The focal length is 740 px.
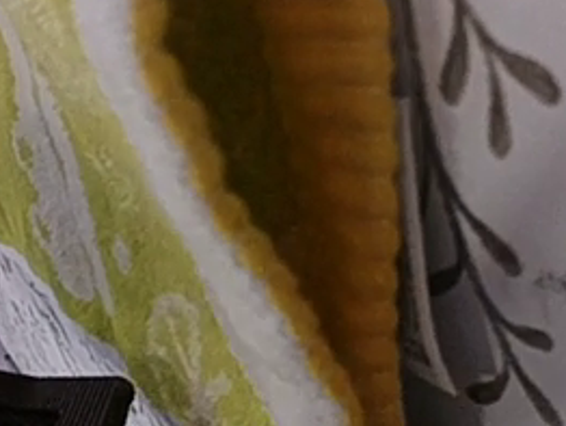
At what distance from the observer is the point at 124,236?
0.420 feet

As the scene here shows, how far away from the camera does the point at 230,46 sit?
62mm

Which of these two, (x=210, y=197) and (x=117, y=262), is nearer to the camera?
(x=210, y=197)

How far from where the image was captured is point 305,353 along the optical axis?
67 millimetres

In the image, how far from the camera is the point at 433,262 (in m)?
0.073

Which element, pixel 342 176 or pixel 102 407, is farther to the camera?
pixel 102 407

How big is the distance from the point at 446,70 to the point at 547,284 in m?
0.021

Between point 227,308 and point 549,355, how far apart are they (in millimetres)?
30

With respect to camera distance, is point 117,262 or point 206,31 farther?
point 117,262

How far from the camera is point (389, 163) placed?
0.064 meters

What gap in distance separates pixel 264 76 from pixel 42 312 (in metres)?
0.323

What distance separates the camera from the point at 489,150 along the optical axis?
0.060 m

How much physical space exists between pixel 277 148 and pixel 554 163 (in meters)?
0.025

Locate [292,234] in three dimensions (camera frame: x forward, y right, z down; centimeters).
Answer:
(6.9, 0.1, 0.2)

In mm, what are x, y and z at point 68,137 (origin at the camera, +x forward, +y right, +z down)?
(138, -42, -14)

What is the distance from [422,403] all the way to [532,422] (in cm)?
1.8

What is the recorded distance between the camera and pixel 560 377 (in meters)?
0.064

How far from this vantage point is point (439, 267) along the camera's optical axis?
0.239 ft

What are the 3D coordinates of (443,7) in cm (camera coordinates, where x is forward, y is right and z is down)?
(5.8, 1.3, -1.7)

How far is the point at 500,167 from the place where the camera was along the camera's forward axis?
0.060m

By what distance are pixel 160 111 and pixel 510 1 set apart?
29 mm
